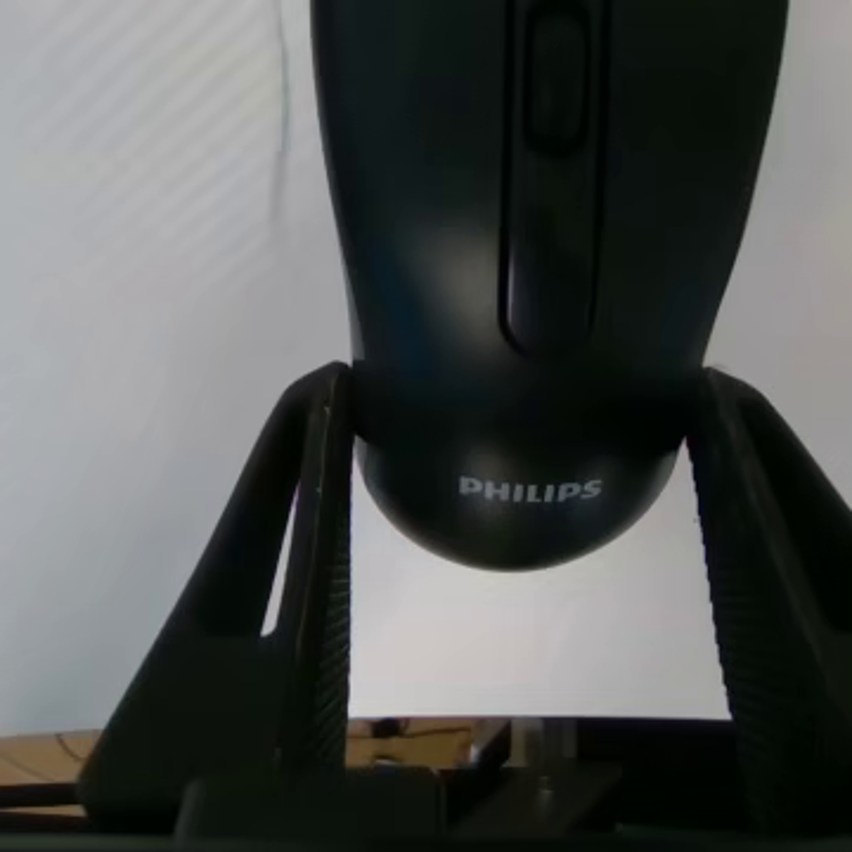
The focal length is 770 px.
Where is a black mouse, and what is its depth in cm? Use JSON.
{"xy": [547, 121], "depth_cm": 8.8}
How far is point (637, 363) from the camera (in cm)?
10.2
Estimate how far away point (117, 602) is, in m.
0.25
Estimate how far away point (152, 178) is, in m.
0.18
